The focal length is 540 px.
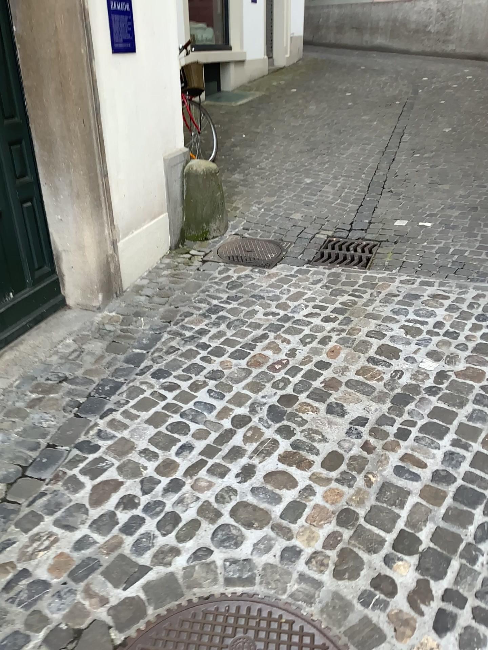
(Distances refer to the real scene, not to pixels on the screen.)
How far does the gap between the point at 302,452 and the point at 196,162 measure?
273 cm

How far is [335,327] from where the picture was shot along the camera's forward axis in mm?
2883

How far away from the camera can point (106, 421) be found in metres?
2.28

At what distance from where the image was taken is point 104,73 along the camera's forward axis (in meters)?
2.88

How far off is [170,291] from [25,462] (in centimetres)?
156

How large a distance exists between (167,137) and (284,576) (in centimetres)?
286

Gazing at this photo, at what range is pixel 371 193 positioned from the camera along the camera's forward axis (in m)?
4.78

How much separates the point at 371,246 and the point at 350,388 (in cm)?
176

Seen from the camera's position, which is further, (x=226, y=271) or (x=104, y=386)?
(x=226, y=271)

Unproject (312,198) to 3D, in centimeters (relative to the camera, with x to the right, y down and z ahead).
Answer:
(61, -106, 475)

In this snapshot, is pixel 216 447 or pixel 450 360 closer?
pixel 216 447

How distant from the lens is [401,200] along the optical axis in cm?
457

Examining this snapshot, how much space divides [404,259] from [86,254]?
2072mm

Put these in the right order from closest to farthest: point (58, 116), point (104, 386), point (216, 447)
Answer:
1. point (216, 447)
2. point (104, 386)
3. point (58, 116)

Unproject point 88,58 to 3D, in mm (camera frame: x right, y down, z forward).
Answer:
(-770, -1300, 2695)

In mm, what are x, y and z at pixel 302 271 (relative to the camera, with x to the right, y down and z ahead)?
(398, -310, 3605)

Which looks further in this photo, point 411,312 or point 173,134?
point 173,134

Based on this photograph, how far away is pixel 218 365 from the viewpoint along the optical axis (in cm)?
262

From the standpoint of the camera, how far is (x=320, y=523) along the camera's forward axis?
5.75ft

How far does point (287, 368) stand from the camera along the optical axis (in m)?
2.56

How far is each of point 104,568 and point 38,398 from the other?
1.02m

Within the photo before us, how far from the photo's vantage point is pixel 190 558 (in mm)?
1658

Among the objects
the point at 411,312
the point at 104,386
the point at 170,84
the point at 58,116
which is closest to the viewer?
the point at 104,386
